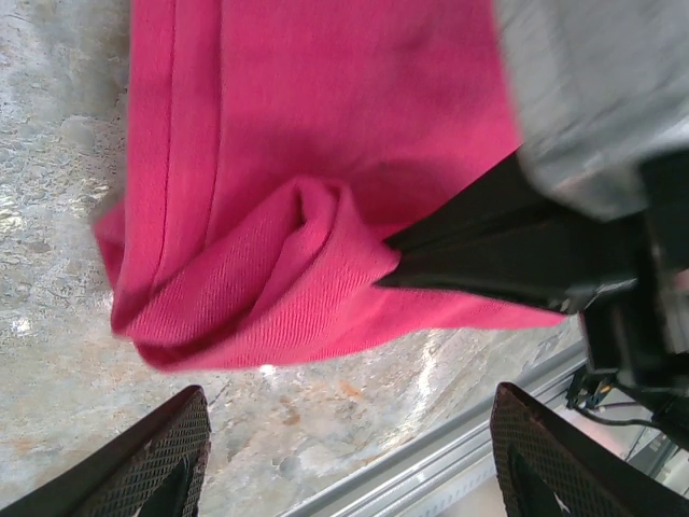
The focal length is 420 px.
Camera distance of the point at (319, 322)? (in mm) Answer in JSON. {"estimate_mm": 150}
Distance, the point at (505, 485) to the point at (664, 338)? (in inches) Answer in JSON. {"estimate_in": 2.3}
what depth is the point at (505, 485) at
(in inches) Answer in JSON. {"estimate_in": 3.4}
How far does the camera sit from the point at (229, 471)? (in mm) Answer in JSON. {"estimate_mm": 259}
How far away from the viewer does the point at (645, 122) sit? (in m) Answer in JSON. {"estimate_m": 0.054}
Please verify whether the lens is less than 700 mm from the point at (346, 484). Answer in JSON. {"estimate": true}
